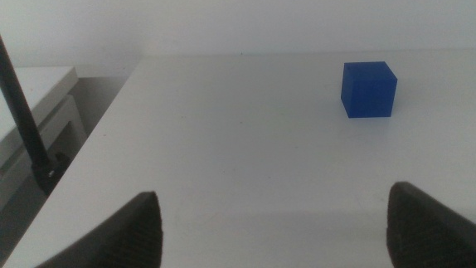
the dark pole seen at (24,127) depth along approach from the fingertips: 30.8 centimetres
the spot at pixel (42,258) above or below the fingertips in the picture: below
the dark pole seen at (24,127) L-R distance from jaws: 28.4 centimetres to the left
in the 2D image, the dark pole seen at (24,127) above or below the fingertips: above
